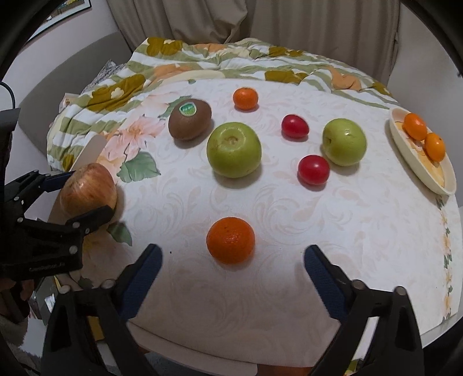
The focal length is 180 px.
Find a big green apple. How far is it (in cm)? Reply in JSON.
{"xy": [233, 149], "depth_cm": 14.6}
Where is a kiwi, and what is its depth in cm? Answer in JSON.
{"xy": [190, 118], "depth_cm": 18.4}
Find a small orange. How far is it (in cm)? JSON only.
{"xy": [245, 97], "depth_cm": 21.5}
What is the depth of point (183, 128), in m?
0.187
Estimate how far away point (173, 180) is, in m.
0.187
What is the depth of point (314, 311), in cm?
11.5
